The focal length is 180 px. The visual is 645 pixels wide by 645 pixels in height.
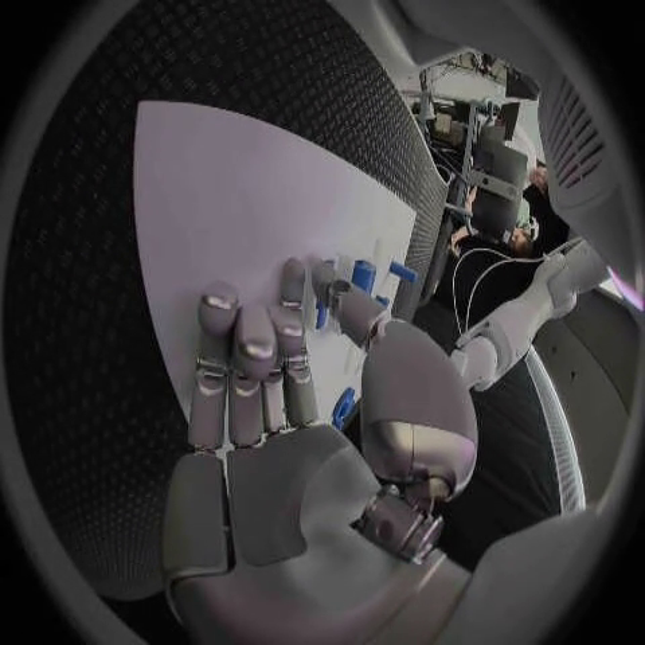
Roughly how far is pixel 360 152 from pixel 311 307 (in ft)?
0.427

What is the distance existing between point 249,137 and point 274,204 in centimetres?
3.7

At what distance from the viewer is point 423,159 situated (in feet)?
0.828

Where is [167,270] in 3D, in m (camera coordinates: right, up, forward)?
(-0.075, 0.020, 0.070)

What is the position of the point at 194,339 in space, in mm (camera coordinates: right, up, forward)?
(-74, -9, 93)

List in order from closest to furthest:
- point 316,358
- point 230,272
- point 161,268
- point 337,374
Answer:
1. point 161,268
2. point 230,272
3. point 316,358
4. point 337,374

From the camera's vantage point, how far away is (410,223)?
0.931 ft

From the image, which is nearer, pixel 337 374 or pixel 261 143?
pixel 261 143

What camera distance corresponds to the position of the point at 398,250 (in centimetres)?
27.5

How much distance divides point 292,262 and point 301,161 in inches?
2.25

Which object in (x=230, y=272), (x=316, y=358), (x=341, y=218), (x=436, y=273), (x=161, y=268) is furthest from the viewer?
(x=436, y=273)

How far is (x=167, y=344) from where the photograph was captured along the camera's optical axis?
0.080m

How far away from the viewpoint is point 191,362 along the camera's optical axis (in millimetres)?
96

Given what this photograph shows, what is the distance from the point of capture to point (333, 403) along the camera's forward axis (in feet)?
1.011

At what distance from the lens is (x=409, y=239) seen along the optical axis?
0.994ft

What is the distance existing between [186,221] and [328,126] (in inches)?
4.53

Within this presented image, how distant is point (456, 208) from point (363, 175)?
1.167 metres

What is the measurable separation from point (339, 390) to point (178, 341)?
26.2 centimetres

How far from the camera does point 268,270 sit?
0.385 ft

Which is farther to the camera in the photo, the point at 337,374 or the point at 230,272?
the point at 337,374

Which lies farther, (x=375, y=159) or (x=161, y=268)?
(x=375, y=159)

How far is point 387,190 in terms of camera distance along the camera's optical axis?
0.189 meters

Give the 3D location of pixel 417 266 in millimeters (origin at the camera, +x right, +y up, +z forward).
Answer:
(272, 120, 441)
